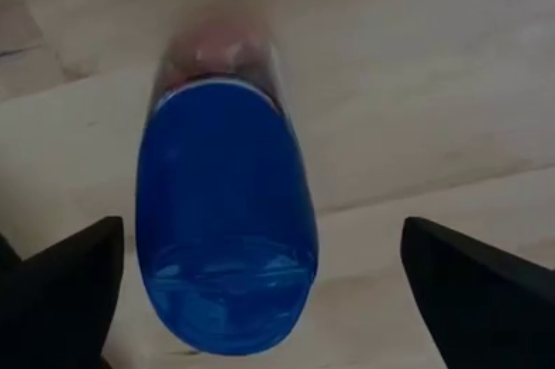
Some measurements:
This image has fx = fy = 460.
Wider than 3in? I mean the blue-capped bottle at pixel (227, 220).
No

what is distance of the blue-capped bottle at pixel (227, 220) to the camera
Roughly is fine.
4in

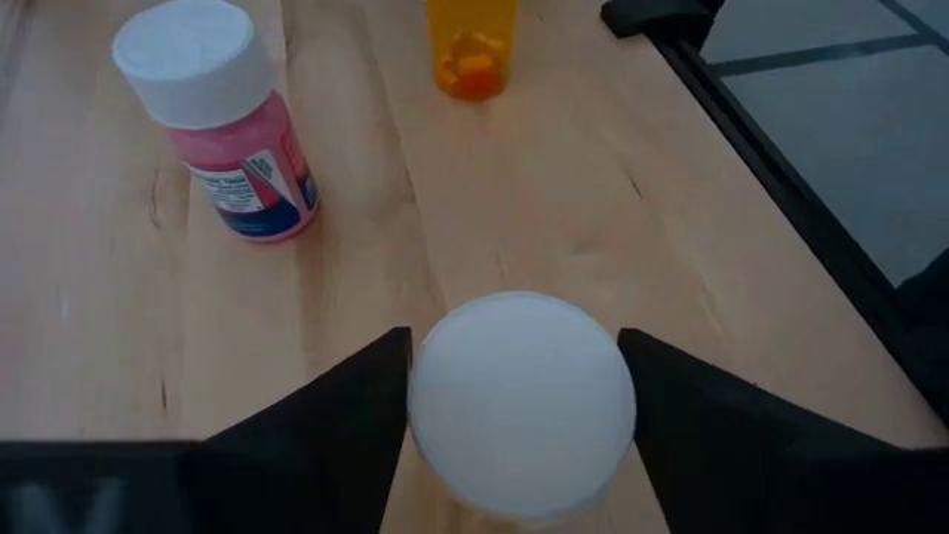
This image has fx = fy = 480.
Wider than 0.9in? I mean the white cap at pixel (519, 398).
Yes

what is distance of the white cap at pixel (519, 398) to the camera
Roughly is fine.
4in

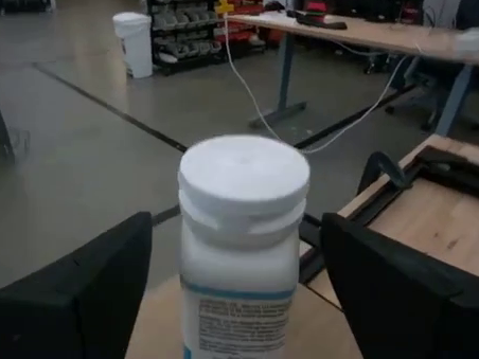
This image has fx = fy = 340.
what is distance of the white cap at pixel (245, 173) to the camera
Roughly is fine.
4in

